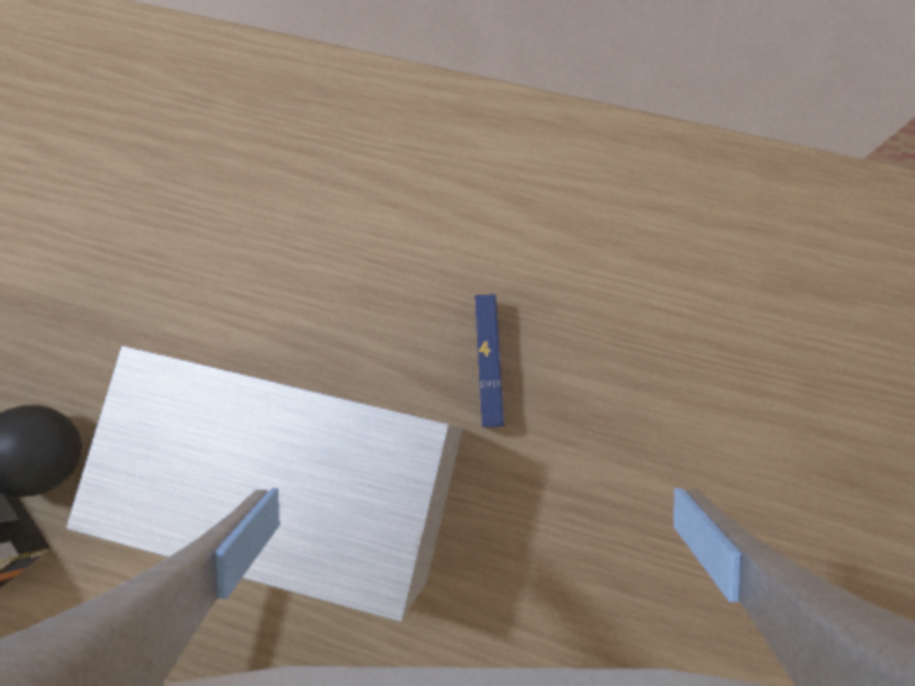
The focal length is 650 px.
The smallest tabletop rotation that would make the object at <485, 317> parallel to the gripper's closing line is 87°.
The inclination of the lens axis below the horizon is 80°.
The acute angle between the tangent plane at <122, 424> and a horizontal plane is 0°.
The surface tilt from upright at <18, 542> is 0°.
